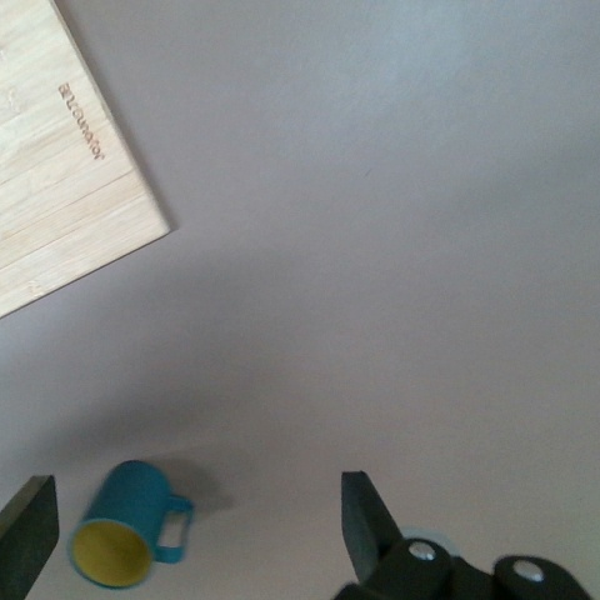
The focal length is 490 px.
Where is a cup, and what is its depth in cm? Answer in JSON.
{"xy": [114, 549], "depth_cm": 48.0}
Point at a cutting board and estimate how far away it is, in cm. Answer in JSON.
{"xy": [68, 205], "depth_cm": 44.3}
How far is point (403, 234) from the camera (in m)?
0.438
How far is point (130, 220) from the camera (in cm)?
44.2
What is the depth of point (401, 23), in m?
0.392
